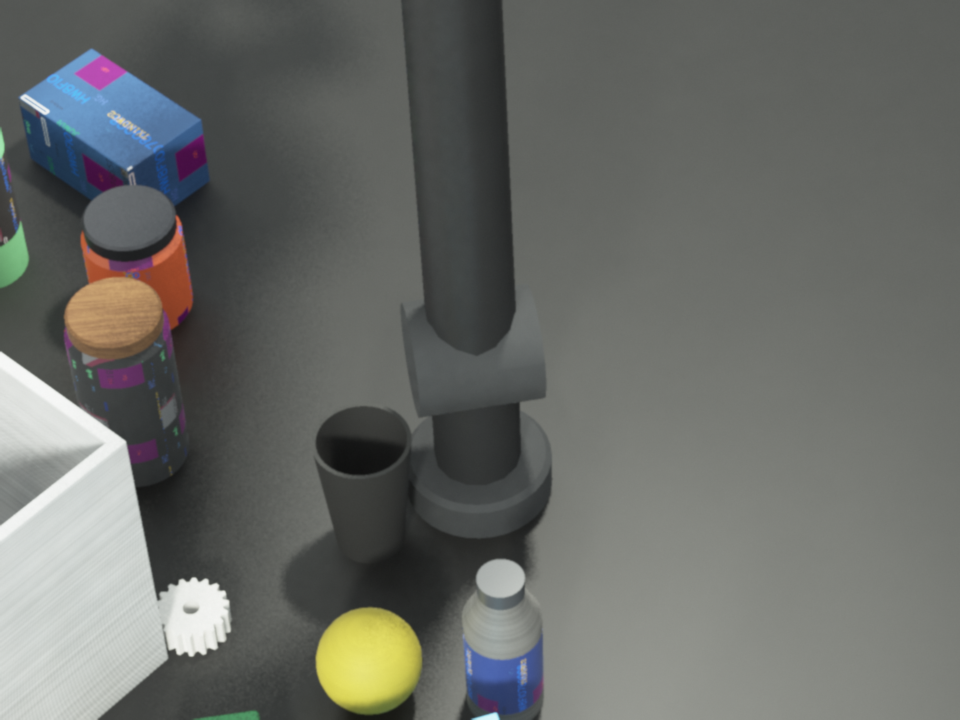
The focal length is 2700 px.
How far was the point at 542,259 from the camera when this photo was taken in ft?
6.67

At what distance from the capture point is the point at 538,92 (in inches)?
85.06

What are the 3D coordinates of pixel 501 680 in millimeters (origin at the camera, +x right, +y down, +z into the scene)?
(14, 203, 1709)

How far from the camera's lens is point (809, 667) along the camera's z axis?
1772mm

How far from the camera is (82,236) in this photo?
195.6cm

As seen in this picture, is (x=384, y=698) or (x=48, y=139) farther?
(x=48, y=139)

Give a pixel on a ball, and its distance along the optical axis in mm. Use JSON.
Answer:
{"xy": [369, 661], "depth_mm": 1711}

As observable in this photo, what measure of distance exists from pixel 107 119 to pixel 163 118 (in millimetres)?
43

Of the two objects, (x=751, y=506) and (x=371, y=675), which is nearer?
(x=371, y=675)

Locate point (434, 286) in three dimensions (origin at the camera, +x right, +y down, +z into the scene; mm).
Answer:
(-29, -47, 1716)

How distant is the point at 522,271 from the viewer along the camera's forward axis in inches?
79.76

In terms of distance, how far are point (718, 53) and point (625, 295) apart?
282mm

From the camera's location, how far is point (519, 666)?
1701 mm

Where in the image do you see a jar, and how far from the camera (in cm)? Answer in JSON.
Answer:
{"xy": [128, 373], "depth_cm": 180.2}

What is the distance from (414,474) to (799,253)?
1.221 ft

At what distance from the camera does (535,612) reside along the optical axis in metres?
1.69

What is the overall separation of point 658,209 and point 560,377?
0.19m

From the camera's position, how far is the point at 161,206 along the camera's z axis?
6.390ft
